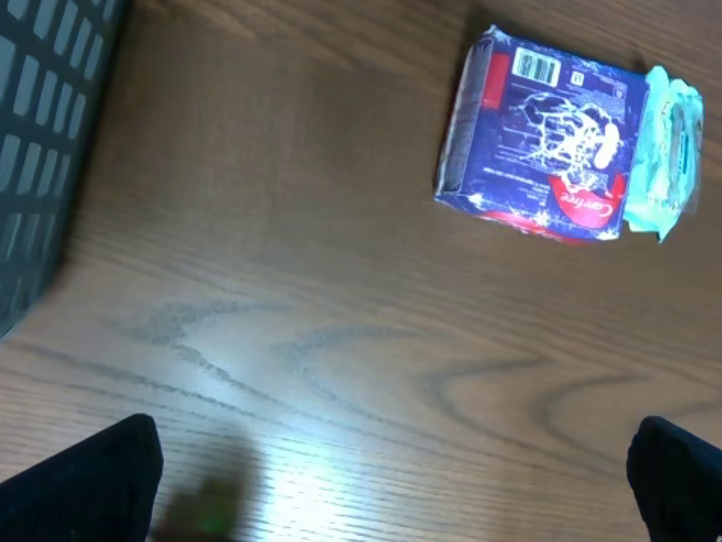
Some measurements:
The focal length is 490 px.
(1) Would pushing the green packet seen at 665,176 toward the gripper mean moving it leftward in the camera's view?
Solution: yes
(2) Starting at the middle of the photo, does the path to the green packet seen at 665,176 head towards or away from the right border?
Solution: towards
